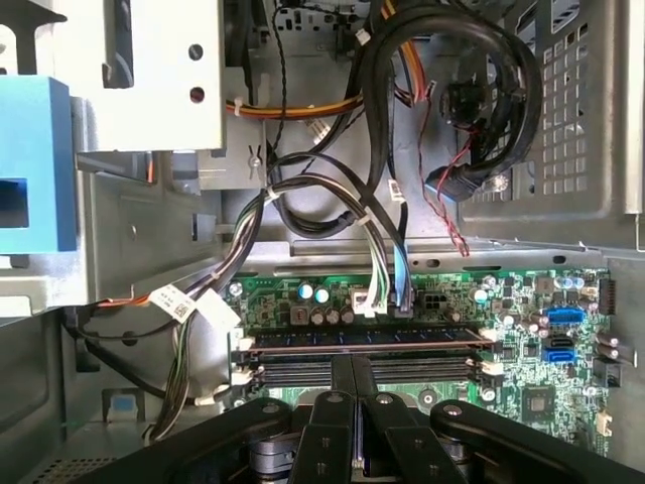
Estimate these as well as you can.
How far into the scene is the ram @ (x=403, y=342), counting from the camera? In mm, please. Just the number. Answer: 230
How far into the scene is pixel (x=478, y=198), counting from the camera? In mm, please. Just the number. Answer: 226
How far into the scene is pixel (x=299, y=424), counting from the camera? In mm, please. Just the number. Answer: 108
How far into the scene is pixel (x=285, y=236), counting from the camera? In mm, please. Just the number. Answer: 256
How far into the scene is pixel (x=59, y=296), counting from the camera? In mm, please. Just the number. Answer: 98
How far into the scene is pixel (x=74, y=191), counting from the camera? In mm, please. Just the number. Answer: 94
